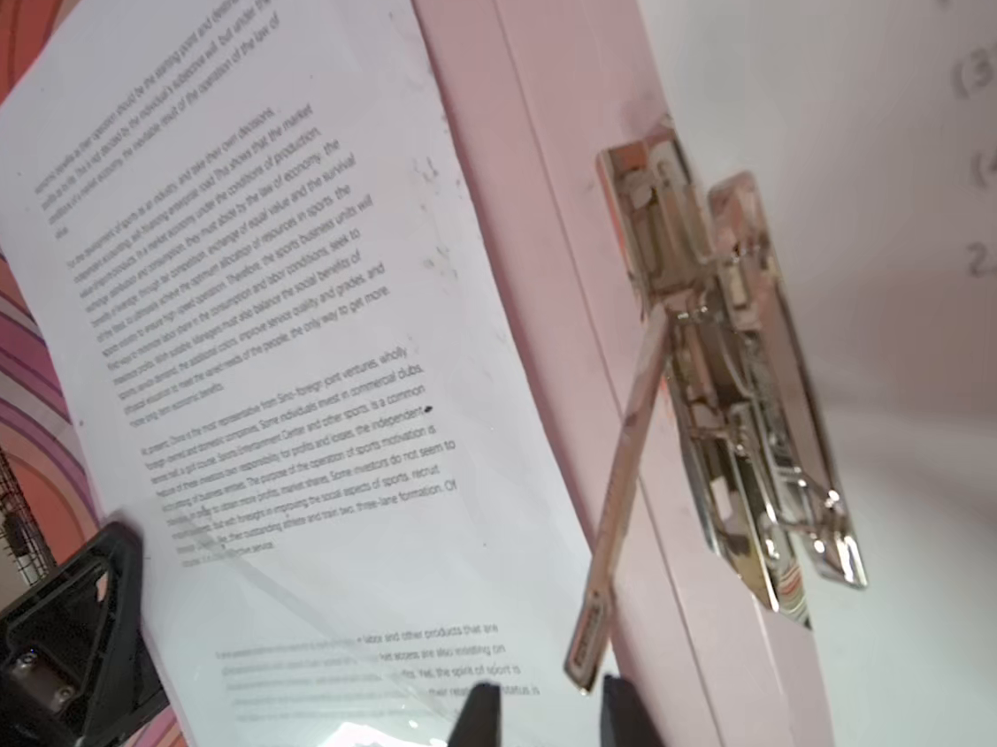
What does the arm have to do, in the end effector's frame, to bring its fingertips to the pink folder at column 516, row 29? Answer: 0.5 cm to the left, 9.2 cm up and 9.5 cm forward
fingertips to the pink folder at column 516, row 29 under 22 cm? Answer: yes
